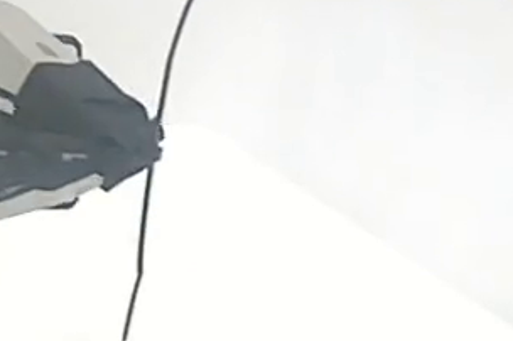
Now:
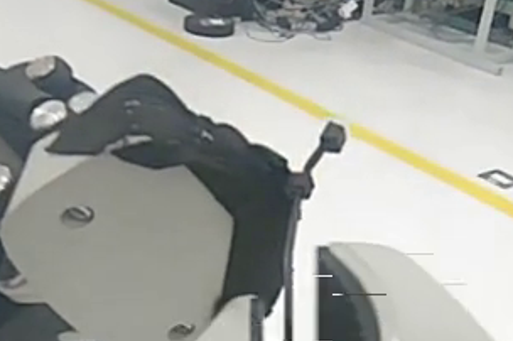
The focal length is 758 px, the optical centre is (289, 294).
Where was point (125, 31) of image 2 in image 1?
out of view
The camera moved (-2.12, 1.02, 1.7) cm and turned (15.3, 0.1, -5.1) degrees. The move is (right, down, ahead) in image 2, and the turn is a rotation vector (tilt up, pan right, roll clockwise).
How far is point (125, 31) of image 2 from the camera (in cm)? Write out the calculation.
Match in image 1: out of view, so can't triangulate
Depth by eye ≈ 355.1 cm
